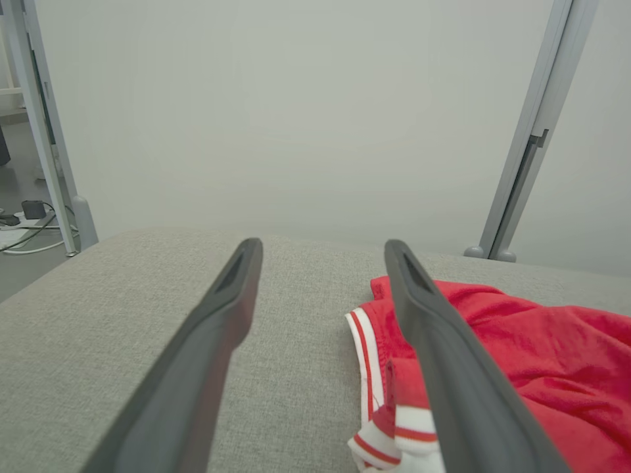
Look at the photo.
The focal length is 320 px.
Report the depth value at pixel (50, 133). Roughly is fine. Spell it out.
Eight hundred eighteen millimetres

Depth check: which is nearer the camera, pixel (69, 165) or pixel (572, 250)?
Pixel (572, 250)

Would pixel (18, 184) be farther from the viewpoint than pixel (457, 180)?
Yes

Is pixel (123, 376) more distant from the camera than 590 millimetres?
No

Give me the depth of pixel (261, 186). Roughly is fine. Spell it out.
Seven hundred forty-one millimetres

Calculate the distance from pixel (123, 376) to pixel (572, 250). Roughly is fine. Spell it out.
Eight hundred twenty-six millimetres

